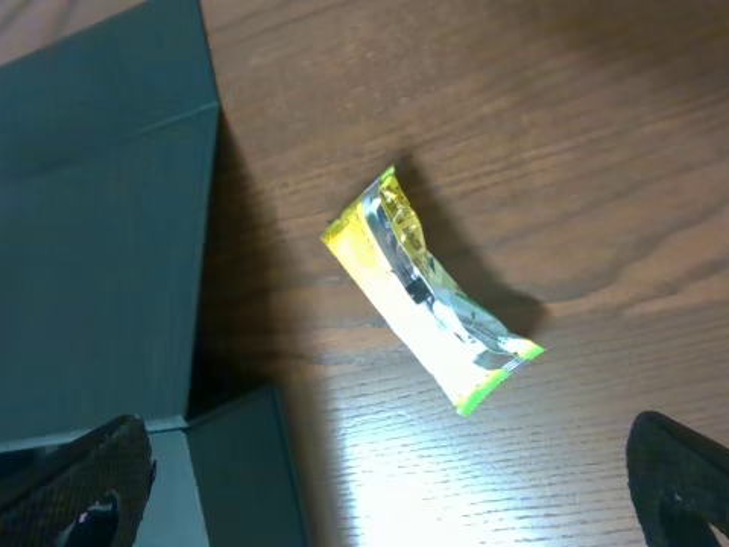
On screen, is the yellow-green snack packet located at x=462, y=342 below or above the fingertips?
In the image, the yellow-green snack packet located at x=462, y=342 is above the fingertips.
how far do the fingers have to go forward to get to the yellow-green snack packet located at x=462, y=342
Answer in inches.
About 4.6in, forward only.
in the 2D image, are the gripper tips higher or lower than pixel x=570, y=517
In the 2D image, the gripper tips appear higher than pixel x=570, y=517.
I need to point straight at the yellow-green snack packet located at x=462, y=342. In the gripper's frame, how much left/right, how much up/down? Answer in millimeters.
It's 36mm to the right and 50mm down in the gripper's frame.
